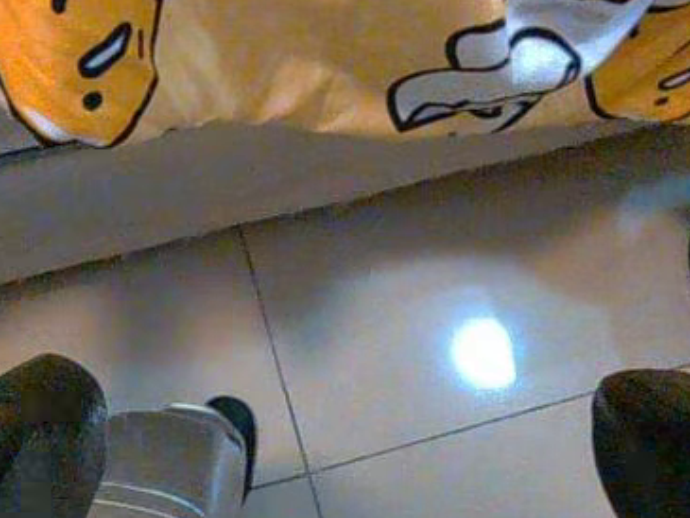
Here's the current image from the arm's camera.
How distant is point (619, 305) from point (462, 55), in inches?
They're about 16.8 inches apart.
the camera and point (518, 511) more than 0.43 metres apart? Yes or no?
yes
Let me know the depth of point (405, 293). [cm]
It's roughly 76.1 centimetres from the lens.
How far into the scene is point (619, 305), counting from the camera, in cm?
Looks like 79.0 centimetres.
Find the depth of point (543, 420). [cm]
The camera is 75.0 centimetres from point (543, 420).
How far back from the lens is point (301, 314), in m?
The depth is 0.742 metres.
